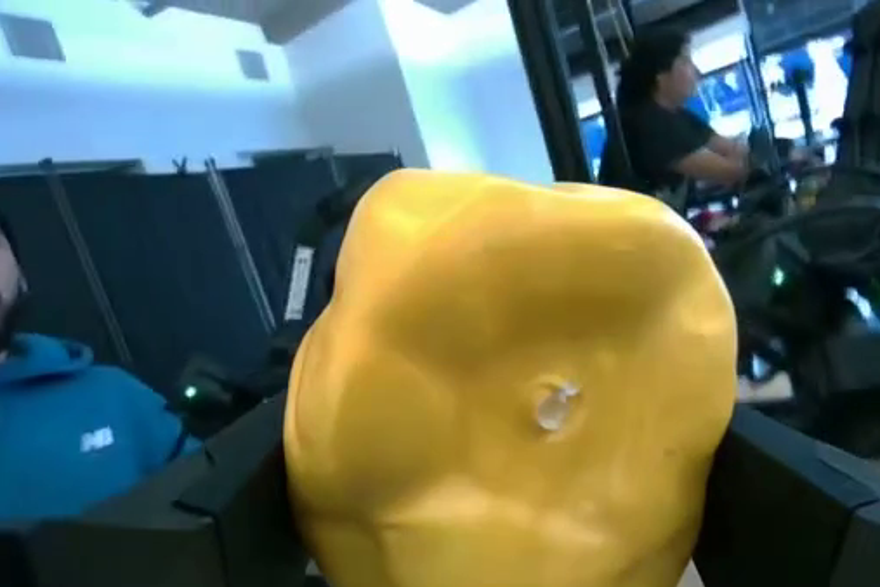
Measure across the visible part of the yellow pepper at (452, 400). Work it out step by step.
True span ≈ 6.1 cm
Edge pixels: (290, 383), (725, 429)
Apparent span = √((725 − 290)² + (429 − 383)²) = 437 px
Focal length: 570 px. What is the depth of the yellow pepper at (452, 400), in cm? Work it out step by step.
Depth = focal length × true span / apparent span = 570 × 6.1 / 437 = 8.0 cm
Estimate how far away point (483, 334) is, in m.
0.073
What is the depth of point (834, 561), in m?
0.064
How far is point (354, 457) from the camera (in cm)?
7.2
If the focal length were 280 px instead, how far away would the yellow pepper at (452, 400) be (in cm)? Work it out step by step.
Depth = focal length × true span / apparent span = 280 × 6.1 / 437 = 3.9 cm
